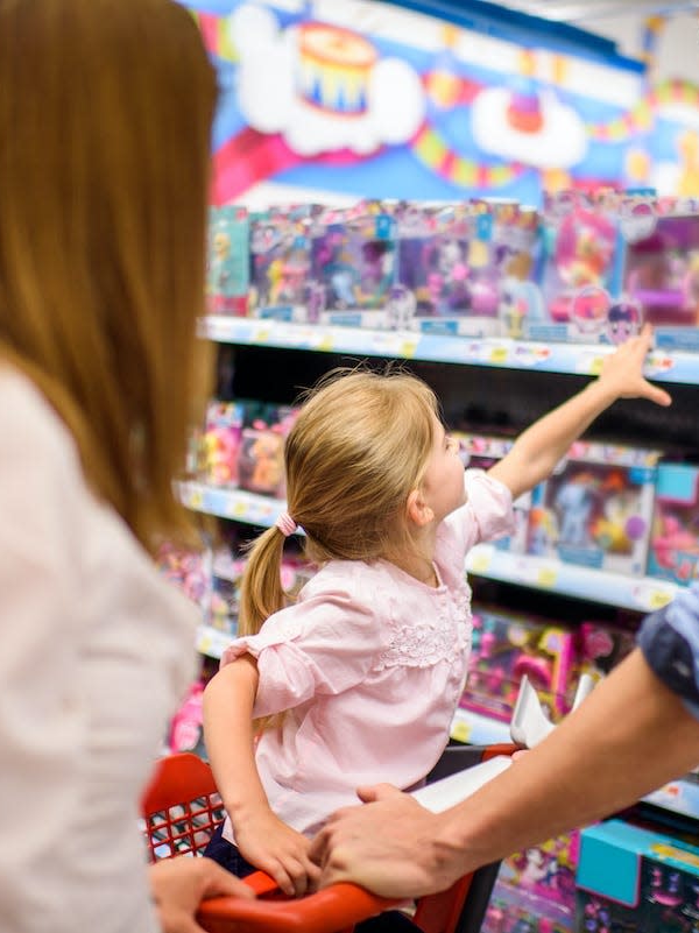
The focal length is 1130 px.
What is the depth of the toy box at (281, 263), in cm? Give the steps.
Edge pixels: (282, 206), (281, 320)
Physical span ≈ 29.3 cm
Apparent span = √((282 − 281)² + (320 − 206)²) = 114 px
Distance from the camera = focal length × physical span ÷ apparent span = 1130 × 29.3 ÷ 114 = 290.4 cm
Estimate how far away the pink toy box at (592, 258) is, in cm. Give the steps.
Edge pixels: (584, 192), (584, 342)
Physical span ≈ 29.8 cm
Apparent span = 342 − 192 = 150 px
Distance from the camera = focal length × physical span ÷ apparent span = 1130 × 29.8 ÷ 150 = 224.5 cm
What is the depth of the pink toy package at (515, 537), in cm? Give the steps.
Edge pixels: (481, 435), (523, 553)
Physical span ≈ 26.3 cm
Apparent span = √((523 − 481)² + (553 − 435)²) = 125 px
Distance from the camera = focal length × physical span ÷ apparent span = 1130 × 26.3 ÷ 125 = 237.8 cm
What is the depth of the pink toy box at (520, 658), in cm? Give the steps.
Edge pixels: (469, 664), (574, 664)
Physical span ≈ 22.8 cm
Apparent span = 574 − 469 = 105 px
Distance from the camera = focal length × physical span ÷ apparent span = 1130 × 22.8 ÷ 105 = 245.4 cm
